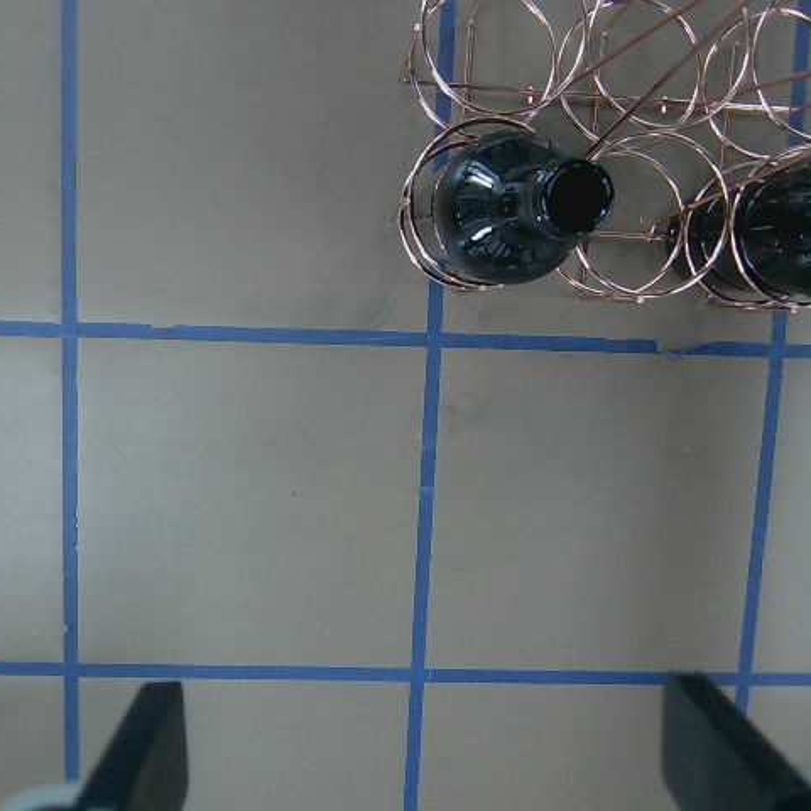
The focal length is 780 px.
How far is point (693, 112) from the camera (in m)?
0.51
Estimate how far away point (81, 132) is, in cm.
50.5
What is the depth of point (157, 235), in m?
0.51
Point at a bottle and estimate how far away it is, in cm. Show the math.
Position in the image: (485, 201)
Edges: (459, 152), (565, 258)
Size in the image = sqrt((565 - 459)^2 + (258 - 152)^2) = 150 px
Physical size ≈ 7.0 cm
Depth = focal length * physical size / size in the image = 780 * 7.0 / 150 = 36.4 cm
